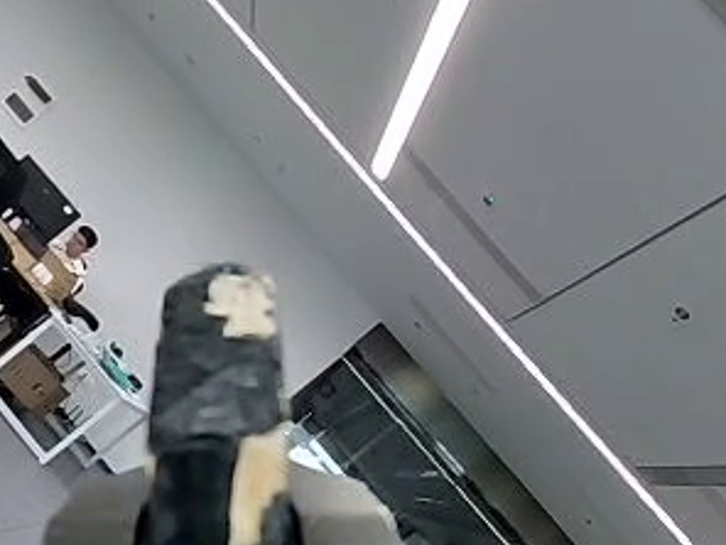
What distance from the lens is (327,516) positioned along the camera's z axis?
7.2cm

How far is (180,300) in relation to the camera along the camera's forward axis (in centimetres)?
7.8

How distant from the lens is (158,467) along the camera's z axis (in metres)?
0.064

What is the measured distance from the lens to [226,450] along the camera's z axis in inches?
2.53
